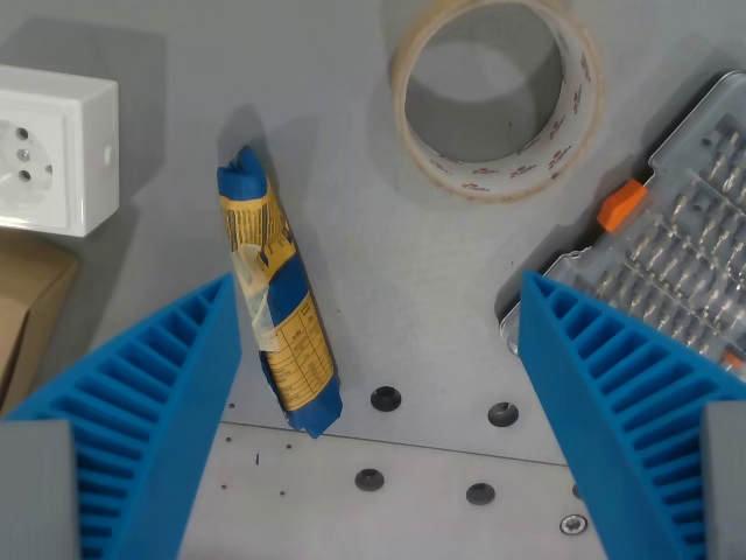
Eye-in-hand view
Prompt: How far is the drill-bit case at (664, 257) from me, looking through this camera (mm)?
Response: Around 356 mm.

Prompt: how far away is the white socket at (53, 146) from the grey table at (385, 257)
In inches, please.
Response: About 6.5 in apart.

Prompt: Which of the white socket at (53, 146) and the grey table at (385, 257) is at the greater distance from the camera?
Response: I'd go with the grey table.

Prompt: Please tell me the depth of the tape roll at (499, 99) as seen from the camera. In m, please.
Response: It's 0.339 m away.

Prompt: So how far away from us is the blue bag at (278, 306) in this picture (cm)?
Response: 34.9 cm, roughly.

